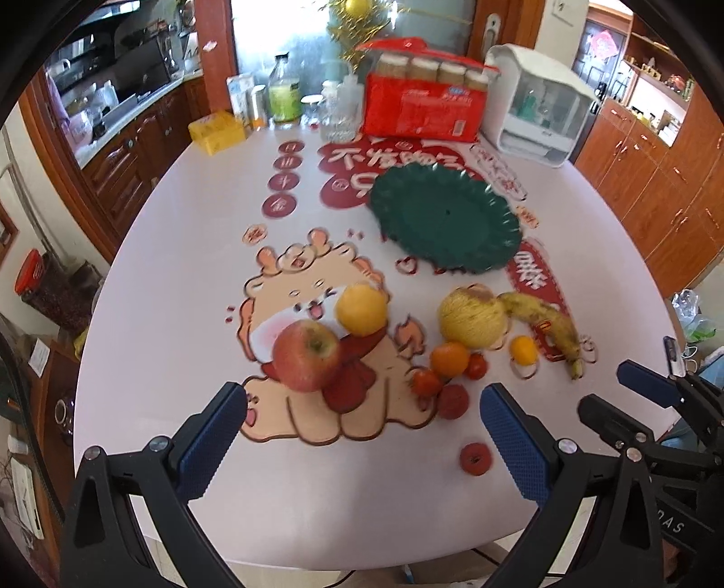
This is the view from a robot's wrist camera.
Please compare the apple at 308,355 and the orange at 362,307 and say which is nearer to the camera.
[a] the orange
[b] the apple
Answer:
b
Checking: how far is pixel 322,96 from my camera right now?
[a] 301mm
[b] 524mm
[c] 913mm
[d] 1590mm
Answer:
b
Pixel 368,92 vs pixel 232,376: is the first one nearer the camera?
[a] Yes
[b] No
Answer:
b
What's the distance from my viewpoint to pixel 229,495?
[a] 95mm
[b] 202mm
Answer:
b
